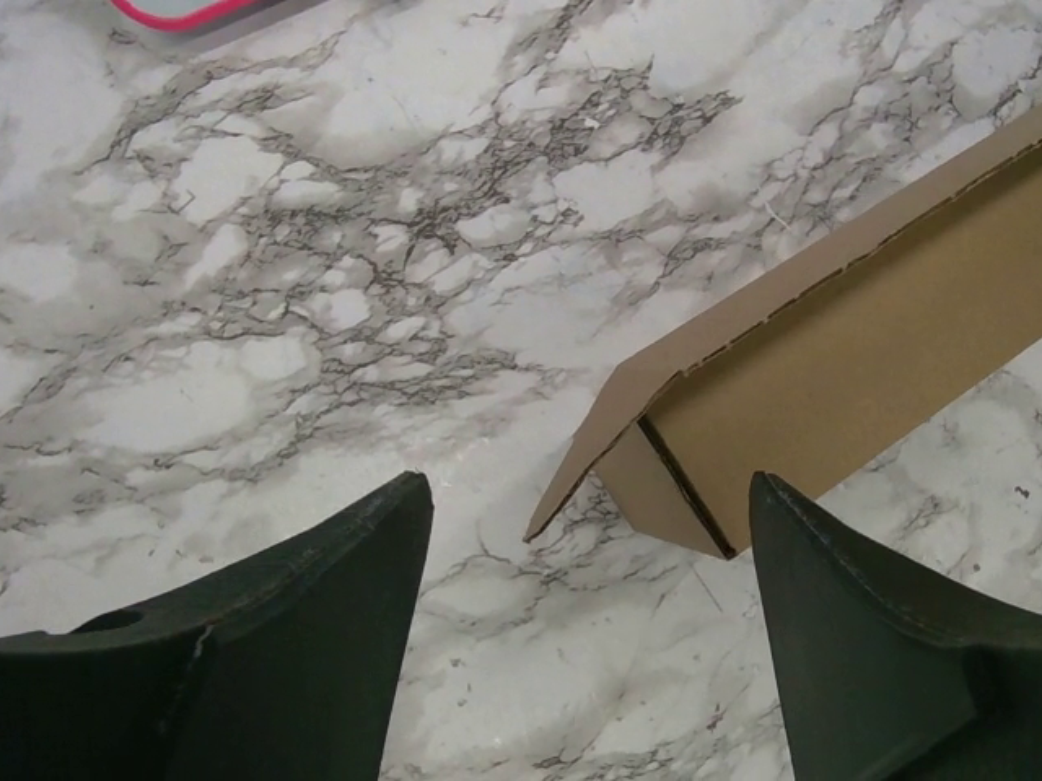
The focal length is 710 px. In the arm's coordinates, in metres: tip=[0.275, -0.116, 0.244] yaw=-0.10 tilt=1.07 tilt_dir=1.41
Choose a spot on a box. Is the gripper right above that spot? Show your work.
Box: pixel (819, 365)
Where the gripper would land: (555, 516)
Error right in the picture ≈ 0.071 m
Error up in the picture ≈ 0.039 m
Picture right, in the arm's axes = (cos(yaw), sin(yaw)) = (cos(-0.10), sin(-0.10)) = (0.995, -0.100)
Picture up, in the arm's axes = (-sin(yaw), cos(yaw)) = (0.100, 0.995)
Move = error right · picture right + error up · picture up = 0.071 · (0.995, -0.100) + 0.039 · (0.100, 0.995) = (0.075, 0.032) m
Target = tip + move = (0.275, -0.116) + (0.075, 0.032) = (0.350, -0.084) m
Length of the move = √(0.075² + 0.032²) = 0.082 m
Lined up (within 0.02 m)? 0.082 ≥ 0.02, so no
